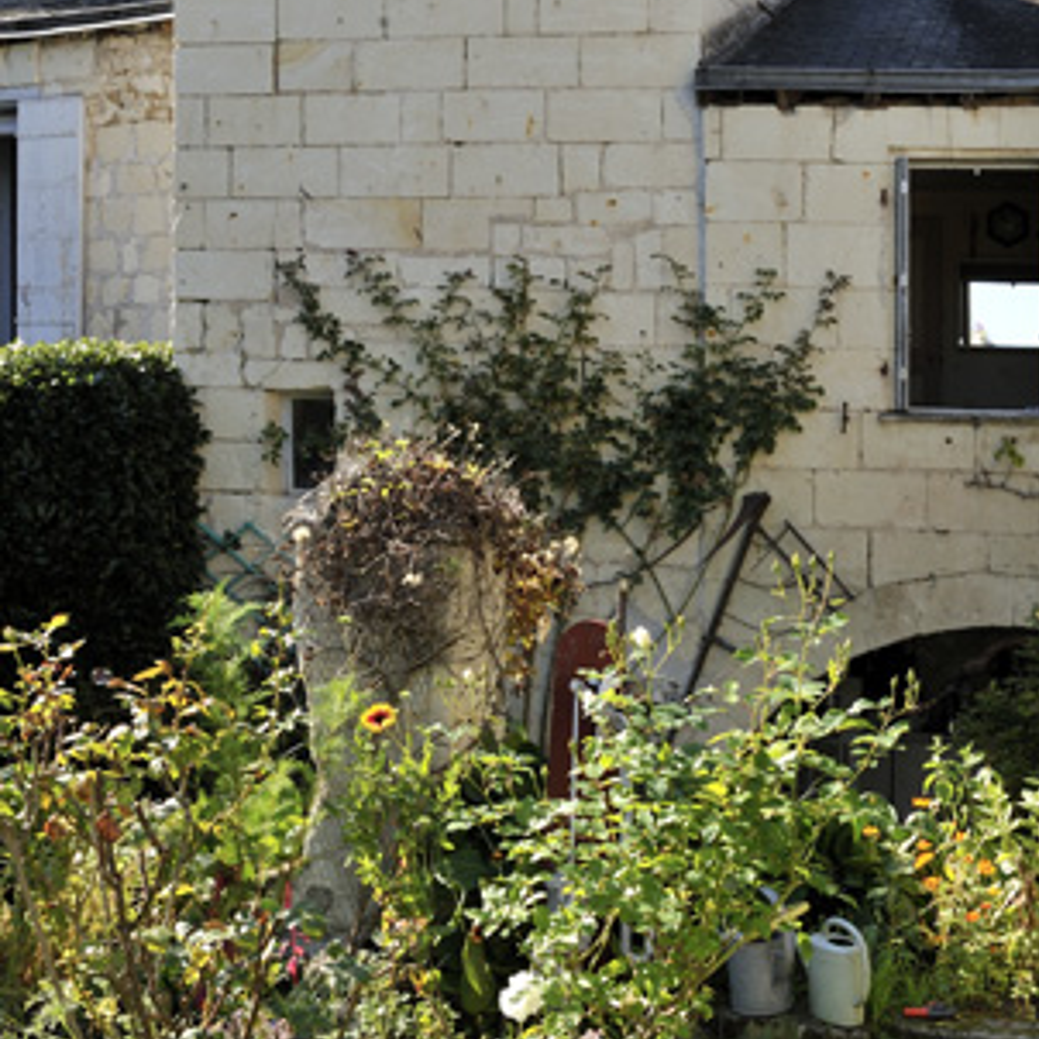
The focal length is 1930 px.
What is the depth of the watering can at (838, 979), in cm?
525.0
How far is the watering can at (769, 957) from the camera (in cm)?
533.6
